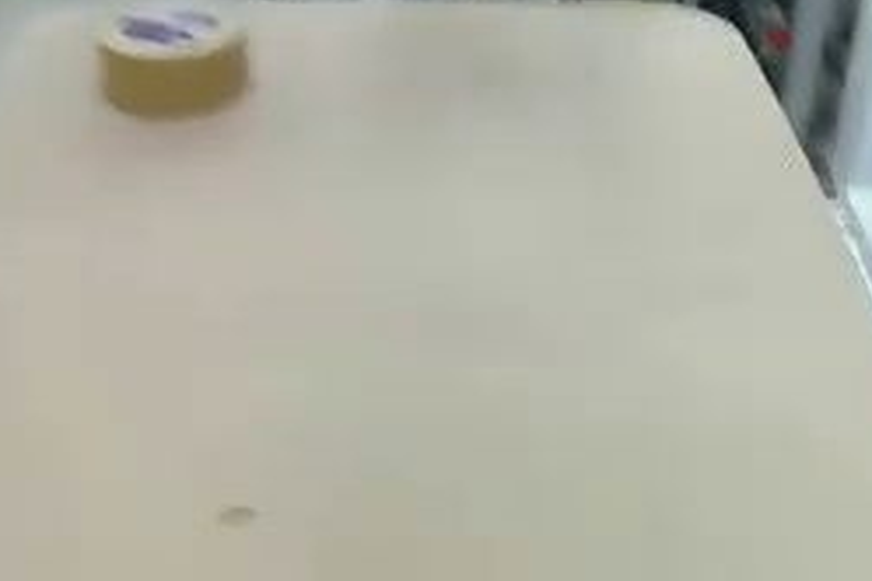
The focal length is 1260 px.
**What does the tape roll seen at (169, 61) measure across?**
Looks like 9.9cm.

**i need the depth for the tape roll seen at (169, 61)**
Around 82.2cm.

